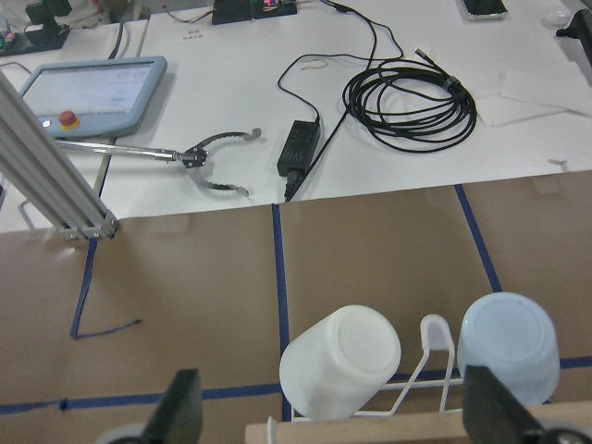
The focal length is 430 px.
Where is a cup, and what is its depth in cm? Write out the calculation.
Pixel: (336, 365)
Endpoints: (310, 327), (370, 398)
Apparent size = sqrt((370 - 310)^2 + (398 - 327)^2) = 93 px
True size: about 6.3 cm
Distance from the camera = focal length * true size / apparent size = 430 * 6.3 / 93 = 29.1 cm
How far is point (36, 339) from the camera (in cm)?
49.1
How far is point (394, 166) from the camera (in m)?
0.681
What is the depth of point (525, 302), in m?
0.330
